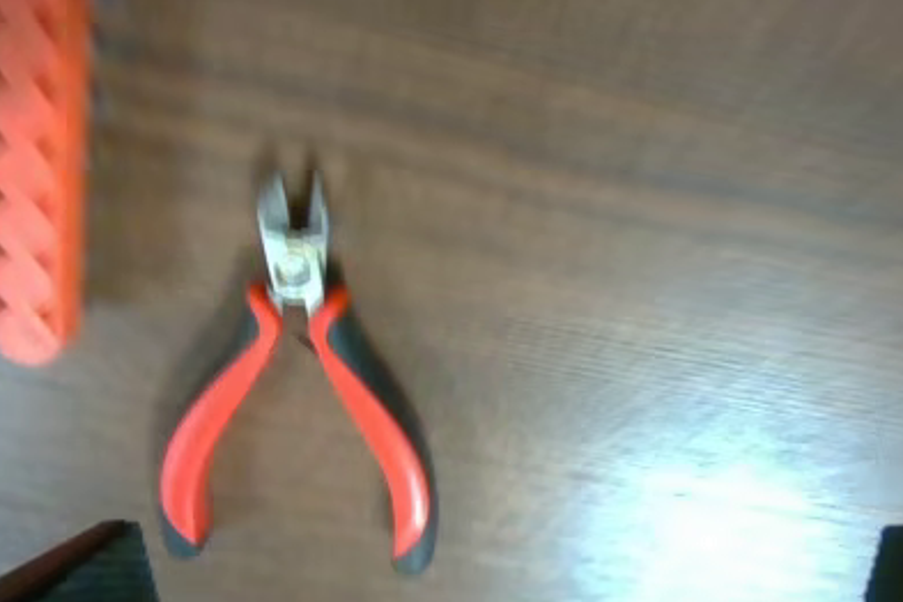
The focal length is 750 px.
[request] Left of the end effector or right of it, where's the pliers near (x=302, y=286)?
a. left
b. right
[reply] a
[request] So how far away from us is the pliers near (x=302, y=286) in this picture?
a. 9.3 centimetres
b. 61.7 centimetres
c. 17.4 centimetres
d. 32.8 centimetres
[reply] c
